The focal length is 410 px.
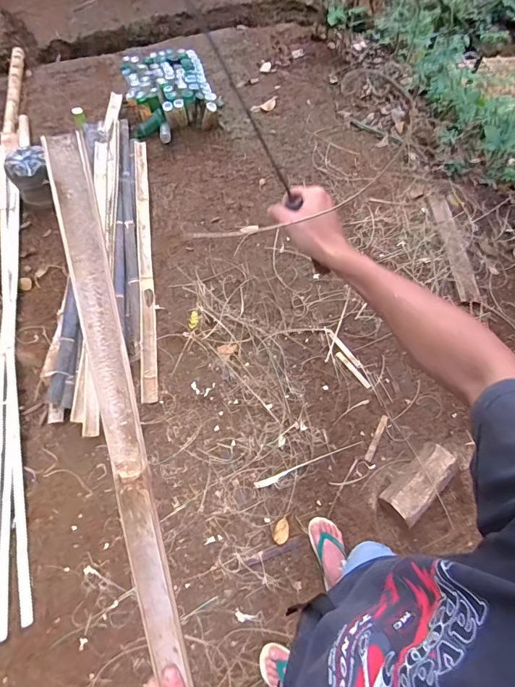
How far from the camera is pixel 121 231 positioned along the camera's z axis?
2107 millimetres

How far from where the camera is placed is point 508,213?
2.095 metres

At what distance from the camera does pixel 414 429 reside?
1549mm

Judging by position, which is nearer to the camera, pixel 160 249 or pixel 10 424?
pixel 10 424

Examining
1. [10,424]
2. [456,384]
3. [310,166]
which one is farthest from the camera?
[310,166]

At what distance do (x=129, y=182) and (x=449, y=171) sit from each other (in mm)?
1783

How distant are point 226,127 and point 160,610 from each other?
269.1cm

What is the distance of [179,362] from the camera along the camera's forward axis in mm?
1768

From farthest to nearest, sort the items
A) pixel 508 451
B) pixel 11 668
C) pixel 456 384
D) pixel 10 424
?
pixel 10 424 > pixel 11 668 > pixel 456 384 > pixel 508 451

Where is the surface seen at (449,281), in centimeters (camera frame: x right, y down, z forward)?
(90.2, -29.1, 189.7)

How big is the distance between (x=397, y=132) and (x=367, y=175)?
442mm

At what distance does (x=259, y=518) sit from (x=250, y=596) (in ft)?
0.773

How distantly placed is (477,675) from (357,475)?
1311 millimetres

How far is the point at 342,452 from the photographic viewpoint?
1.536m

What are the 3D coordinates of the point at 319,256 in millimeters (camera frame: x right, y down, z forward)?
(80, -113, 531)

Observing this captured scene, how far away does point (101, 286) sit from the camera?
1.440ft

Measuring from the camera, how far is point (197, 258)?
2051 mm

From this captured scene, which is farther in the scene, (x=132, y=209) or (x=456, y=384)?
(x=132, y=209)

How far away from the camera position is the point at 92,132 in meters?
2.344

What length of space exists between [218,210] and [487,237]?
1.385m

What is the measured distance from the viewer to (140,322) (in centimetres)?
187.9

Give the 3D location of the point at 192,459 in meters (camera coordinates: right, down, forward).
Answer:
(-0.248, 0.446, 1.585)

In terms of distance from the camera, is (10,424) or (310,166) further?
(310,166)
